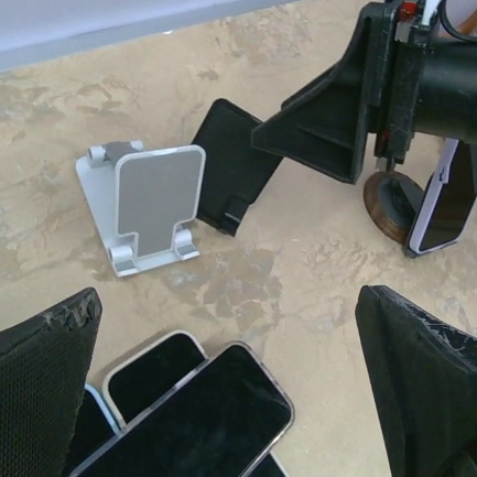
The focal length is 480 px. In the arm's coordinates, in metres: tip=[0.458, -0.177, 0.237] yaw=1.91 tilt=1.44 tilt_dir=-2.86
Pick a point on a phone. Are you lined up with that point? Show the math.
Phone: at (208, 430)
Where the gripper would land if lowered straight down: (133, 418)
Error right in the picture ≈ 0.051 m
Error up in the picture ≈ -0.003 m
Picture right, in the arm's axes = (cos(yaw), sin(yaw)) = (cos(1.91), sin(1.91)) = (-0.333, 0.943)
Picture up, in the arm's axes = (-sin(yaw), cos(yaw)) = (-0.943, -0.333)
Move = error right × picture right + error up × picture up = 0.051 × (-0.333, 0.943) + (-0.003) × (-0.943, -0.333) = (-0.014, 0.049) m
Goal = tip + move = (0.458, -0.177) + (-0.014, 0.049) = (0.444, -0.128) m
Length of the move = √((-0.014)² + 0.049²) = 0.051 m
Lined up (within 0.02 m)? 0.051 ≥ 0.02, so no
